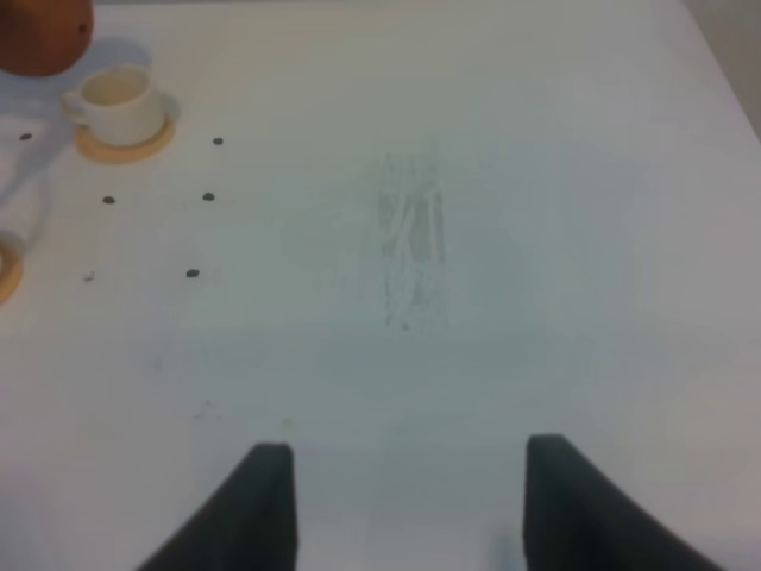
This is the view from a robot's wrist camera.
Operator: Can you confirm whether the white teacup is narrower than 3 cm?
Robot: Nope.
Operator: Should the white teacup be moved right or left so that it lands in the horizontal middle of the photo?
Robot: Right.
